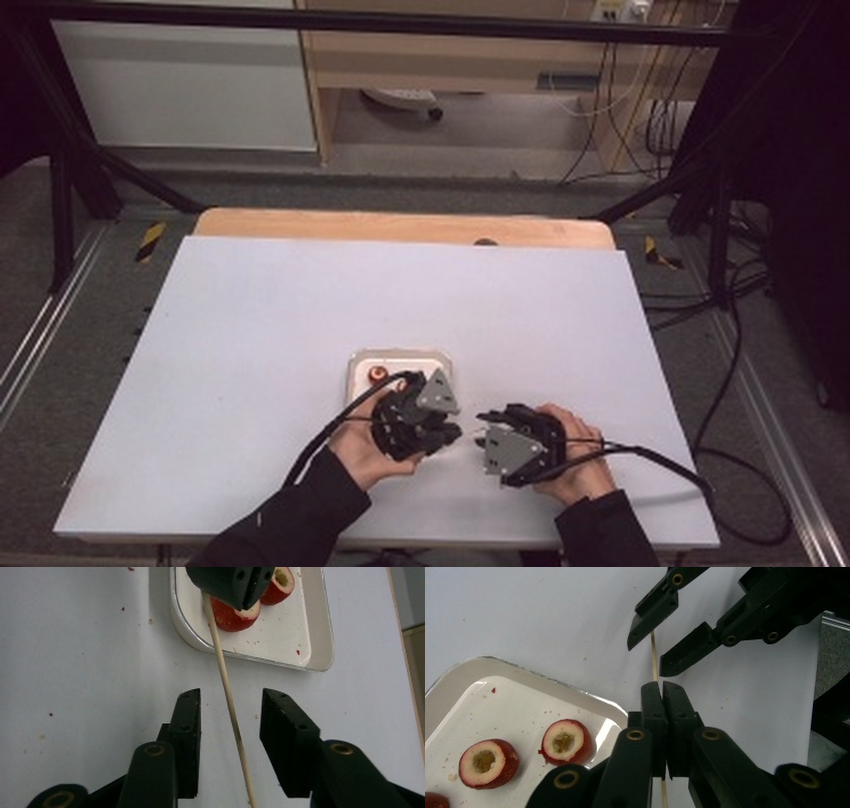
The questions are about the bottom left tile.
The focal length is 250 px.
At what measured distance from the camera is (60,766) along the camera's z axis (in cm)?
9.7

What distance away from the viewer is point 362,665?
28.3 cm

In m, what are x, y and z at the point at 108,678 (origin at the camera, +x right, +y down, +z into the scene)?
(-0.048, -0.004, 0.115)

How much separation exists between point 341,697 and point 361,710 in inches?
1.60

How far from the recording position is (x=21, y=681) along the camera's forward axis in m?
0.095

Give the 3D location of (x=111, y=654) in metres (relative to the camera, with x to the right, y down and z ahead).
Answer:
(-0.048, -0.016, 0.118)

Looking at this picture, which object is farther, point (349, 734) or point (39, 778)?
point (349, 734)

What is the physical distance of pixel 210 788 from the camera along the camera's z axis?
0.448ft

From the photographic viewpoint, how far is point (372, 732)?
265 mm

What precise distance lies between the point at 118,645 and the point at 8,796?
0.074m

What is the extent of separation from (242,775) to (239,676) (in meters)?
0.063

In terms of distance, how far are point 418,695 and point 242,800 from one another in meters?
1.495

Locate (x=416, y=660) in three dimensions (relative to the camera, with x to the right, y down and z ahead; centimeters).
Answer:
(103.1, -13.8, 126.2)

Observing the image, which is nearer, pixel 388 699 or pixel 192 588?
pixel 192 588

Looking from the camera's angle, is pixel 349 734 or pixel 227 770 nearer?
pixel 227 770

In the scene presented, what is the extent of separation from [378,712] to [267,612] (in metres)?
0.196

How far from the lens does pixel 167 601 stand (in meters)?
0.143

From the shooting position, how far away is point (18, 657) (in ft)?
0.316

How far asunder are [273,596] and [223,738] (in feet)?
0.346

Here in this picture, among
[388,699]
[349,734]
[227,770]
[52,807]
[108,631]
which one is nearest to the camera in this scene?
[52,807]

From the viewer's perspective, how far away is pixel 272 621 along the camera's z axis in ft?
0.634

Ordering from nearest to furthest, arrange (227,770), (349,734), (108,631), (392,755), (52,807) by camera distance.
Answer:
(52,807), (108,631), (227,770), (349,734), (392,755)

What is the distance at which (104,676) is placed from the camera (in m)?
0.114
